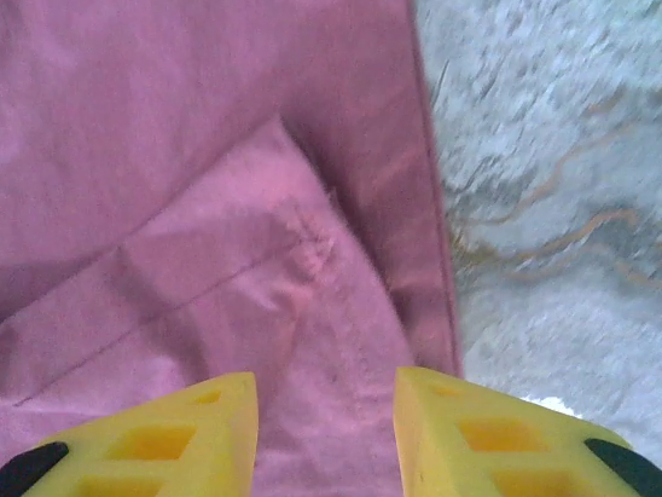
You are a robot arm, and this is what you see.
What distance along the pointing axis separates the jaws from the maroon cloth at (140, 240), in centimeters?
5.8
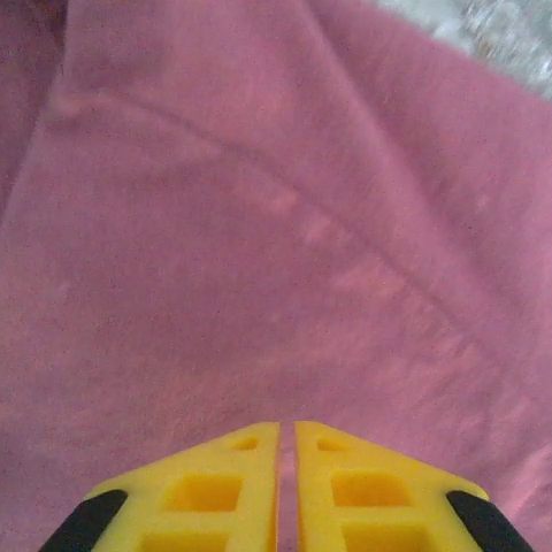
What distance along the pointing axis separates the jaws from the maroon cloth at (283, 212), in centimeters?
4.6
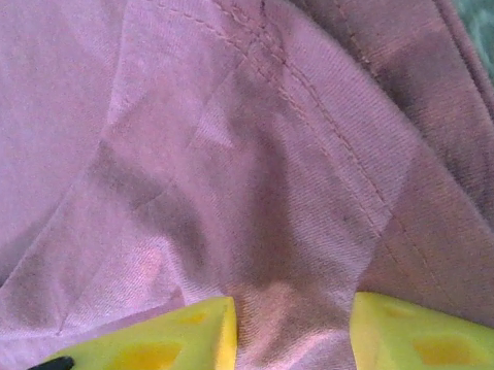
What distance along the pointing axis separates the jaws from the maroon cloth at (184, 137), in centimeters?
2.5
